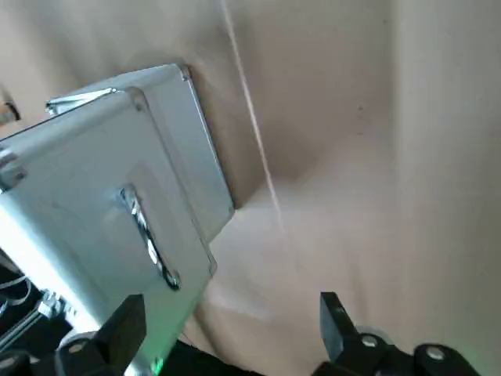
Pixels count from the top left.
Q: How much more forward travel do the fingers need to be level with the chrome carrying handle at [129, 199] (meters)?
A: 0.13 m in the pointing direction.
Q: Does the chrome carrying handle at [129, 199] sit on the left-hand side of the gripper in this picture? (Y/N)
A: Y
